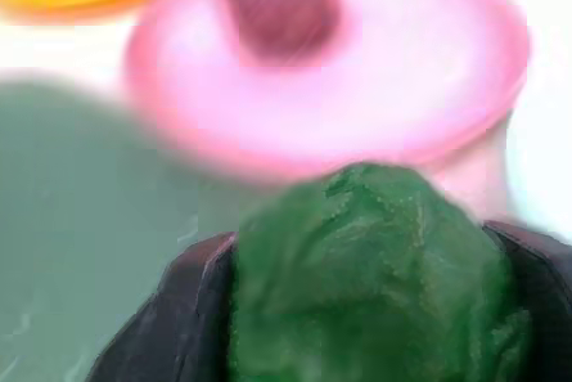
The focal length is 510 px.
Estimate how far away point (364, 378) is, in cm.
6.3
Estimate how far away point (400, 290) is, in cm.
6.5
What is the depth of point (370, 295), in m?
0.07
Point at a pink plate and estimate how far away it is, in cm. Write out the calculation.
Pixel: (422, 68)
Opposite edges: (131, 90), (529, 41)
Size in the image = sqrt((529 - 131)^2 + (90 - 41)^2) = 401 px
Real size: about 18.7 cm
Distance from the camera = focal length * real size / size in the image = 510 * 18.7 / 401 = 23.8 cm
